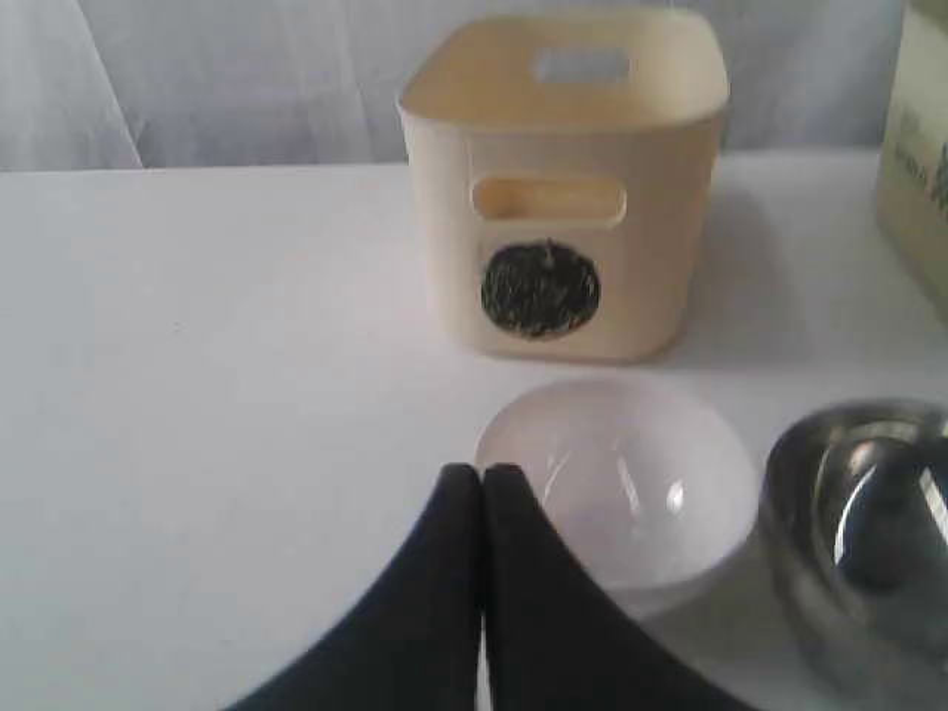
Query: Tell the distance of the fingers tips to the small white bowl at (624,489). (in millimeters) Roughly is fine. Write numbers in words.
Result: two hundred forty-three millimetres
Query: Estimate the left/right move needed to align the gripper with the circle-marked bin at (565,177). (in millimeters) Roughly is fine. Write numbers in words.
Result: right: forty-five millimetres
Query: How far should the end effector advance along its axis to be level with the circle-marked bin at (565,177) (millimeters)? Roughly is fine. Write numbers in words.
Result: two hundred sixty-four millimetres
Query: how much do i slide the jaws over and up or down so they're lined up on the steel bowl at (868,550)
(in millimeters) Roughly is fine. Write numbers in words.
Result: right: one hundred forty millimetres; down: ninety-six millimetres
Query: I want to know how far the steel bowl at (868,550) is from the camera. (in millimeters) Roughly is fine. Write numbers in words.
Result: two hundred sixty-three millimetres
